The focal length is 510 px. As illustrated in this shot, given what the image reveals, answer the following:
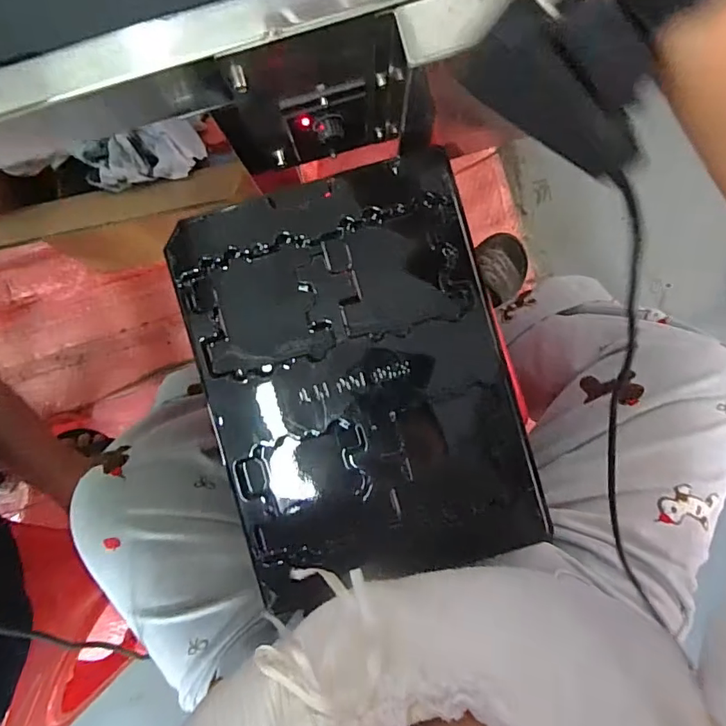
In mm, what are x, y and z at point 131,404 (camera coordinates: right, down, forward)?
(-469, 84, 1041)

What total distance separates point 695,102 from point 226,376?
0.308 m

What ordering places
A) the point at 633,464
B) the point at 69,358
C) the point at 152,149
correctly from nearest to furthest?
the point at 633,464, the point at 152,149, the point at 69,358

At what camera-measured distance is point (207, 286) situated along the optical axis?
372 mm

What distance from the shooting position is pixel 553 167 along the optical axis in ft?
3.347

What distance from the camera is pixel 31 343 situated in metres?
1.061

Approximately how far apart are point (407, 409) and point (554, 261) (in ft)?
2.820

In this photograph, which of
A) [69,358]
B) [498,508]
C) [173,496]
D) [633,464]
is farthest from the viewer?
[69,358]

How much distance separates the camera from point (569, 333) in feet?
1.978

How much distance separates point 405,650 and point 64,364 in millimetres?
1020

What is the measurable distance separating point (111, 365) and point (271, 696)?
0.949m

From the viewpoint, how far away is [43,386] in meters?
1.045

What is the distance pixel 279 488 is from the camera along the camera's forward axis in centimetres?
37.3

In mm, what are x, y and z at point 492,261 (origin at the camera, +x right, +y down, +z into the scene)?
(203, -159, 802)

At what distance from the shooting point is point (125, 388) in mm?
1038

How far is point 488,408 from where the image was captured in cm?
37.0

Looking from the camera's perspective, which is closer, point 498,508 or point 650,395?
point 498,508

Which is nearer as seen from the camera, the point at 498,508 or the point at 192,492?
the point at 498,508

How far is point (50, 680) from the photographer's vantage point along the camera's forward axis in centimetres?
63.3

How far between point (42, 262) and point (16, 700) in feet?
2.344

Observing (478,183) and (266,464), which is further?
(478,183)

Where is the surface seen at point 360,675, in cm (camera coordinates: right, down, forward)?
(-0.1, 13.5, 22.2)

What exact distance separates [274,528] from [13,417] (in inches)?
22.86
